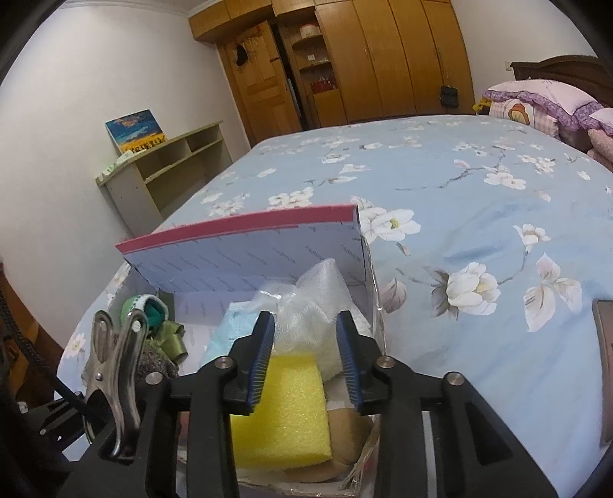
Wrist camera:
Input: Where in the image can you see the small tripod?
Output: I can't see the small tripod here.
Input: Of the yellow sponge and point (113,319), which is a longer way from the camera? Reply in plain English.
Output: Comparing the yellow sponge with point (113,319), the object at greater depth is point (113,319).
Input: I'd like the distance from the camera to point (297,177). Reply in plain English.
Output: From where the picture was taken, point (297,177) is about 49.4 centimetres away.
